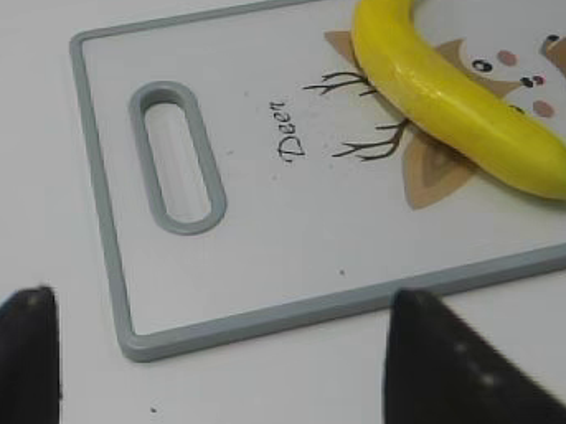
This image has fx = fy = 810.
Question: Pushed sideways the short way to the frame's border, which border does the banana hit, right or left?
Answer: Right.

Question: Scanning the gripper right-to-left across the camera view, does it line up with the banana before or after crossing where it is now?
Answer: Before.

